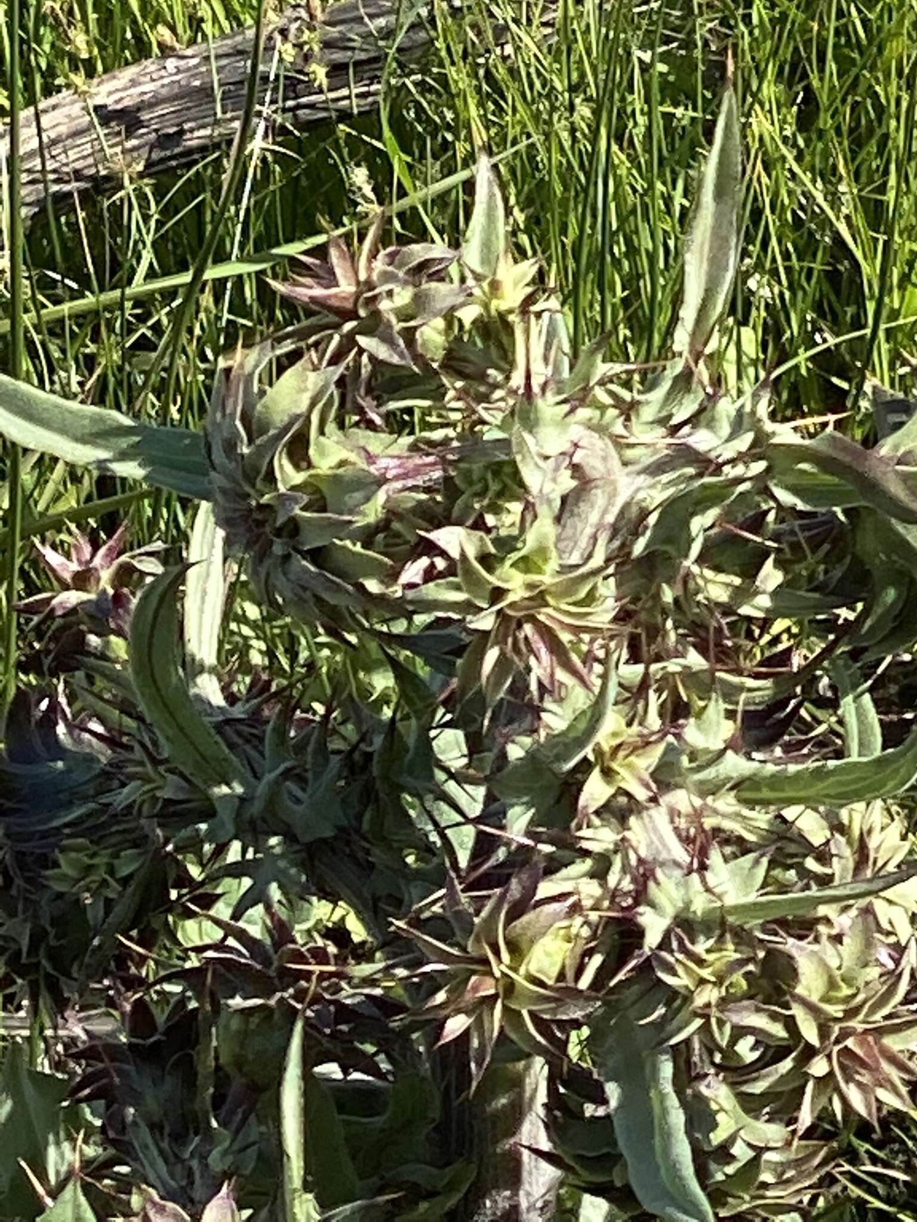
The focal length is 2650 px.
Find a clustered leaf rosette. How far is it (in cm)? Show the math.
Position in the image: (93, 582)
Edge pixels: (17, 610), (162, 550)
Size in pixels = √((162 − 17)² + (610 − 550)²) = 157 px
Actual size ≈ 4.4 cm
Depth = focal length × actual size / size in pixels = 2650 × 4.4 / 157 = 74.3 cm
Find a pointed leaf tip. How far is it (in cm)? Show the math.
Position in the image: (711, 237)
Edge pixels: (692, 360), (731, 86)
Size in pixels = √((731 − 692)² + (360 − 86)²) = 277 px
Actual size ≈ 6.8 cm
Depth = focal length × actual size / size in pixels = 2650 × 6.8 / 277 = 65.1 cm
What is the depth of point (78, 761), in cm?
74.2
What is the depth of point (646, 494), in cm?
61.5
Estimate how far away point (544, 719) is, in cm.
61.5
